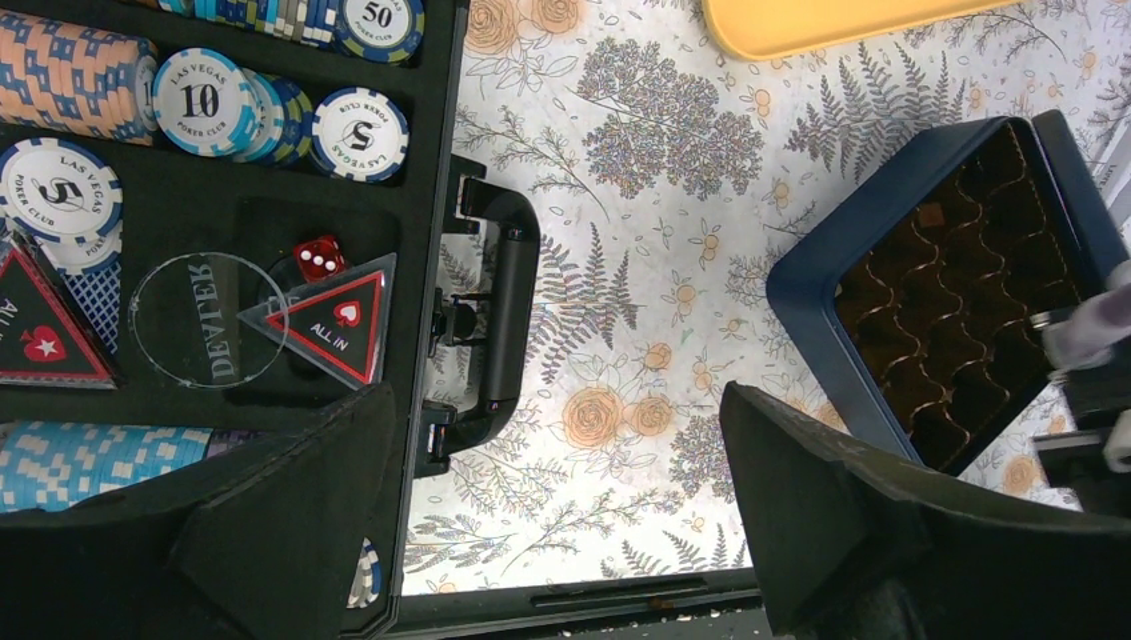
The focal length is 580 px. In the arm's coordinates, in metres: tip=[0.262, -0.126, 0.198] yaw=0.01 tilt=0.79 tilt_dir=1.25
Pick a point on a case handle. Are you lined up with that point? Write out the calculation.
Case handle: at (499, 320)
Where the gripper would land if lowered straight down: (470, 324)
Gap right in the picture ≈ 0.019 m
Gap up in the picture ≈ 0.000 m
Picture right, in the arm's axes = (cos(yaw), sin(yaw)) = (cos(0.01), sin(0.01)) = (1.000, 0.010)
Picture up, in the arm's axes = (-sin(yaw), cos(yaw)) = (-0.010, 1.000)
Move = gap right × picture right + gap up × picture up = 0.019 × (1.000, 0.010) + 0.000 × (-0.010, 1.000) = (0.019, 0.000) m
Target = tip + move = (0.262, -0.126) + (0.019, 0.000) = (0.281, -0.126) m
Length of the move = √(0.019² + 0.000²) = 0.019 m
Lined up (within 0.02 m)? 0.019 < 0.02, so yes
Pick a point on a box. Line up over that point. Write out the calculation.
Box: at (808, 287)
Where the gripper would land if lowered straight down: (470, 324)
Gap right in the picture ≈ 0.200 m
Gap up in the picture ≈ 0.016 m
Picture right, in the arm's axes = (cos(yaw), sin(yaw)) = (cos(0.01), sin(0.01)) = (1.000, 0.010)
Picture up, in the arm's axes = (-sin(yaw), cos(yaw)) = (-0.010, 1.000)
Move = gap right × picture right + gap up × picture up = 0.200 × (1.000, 0.010) + 0.016 × (-0.010, 1.000) = (0.200, 0.018) m
Target = tip + move = (0.262, -0.126) + (0.200, 0.018) = (0.462, -0.108) m
Length of the move = √(0.200² + 0.018²) = 0.201 m
Lined up already (within 0.02 m)? 0.201 ≥ 0.02, so no
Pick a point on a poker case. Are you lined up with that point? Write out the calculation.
Poker case: at (200, 214)
Where the gripper would land if lowered straight down: (470, 324)
Gap right in the picture ≈ -0.111 m
Gap up in the picture ≈ 0.052 m
Picture right, in the arm's axes = (cos(yaw), sin(yaw)) = (cos(0.01), sin(0.01)) = (1.000, 0.010)
Picture up, in the arm's axes = (-sin(yaw), cos(yaw)) = (-0.010, 1.000)
Move = gap right × picture right + gap up × picture up = -0.111 × (1.000, 0.010) + 0.052 × (-0.010, 1.000) = (-0.112, 0.051) m
Target = tip + move = (0.262, -0.126) + (-0.112, 0.051) = (0.150, -0.075) m
Length of the move = √((-0.112)² + 0.051²) = 0.123 m
Lined up (within 0.02 m)? 0.123 ≥ 0.02, so no
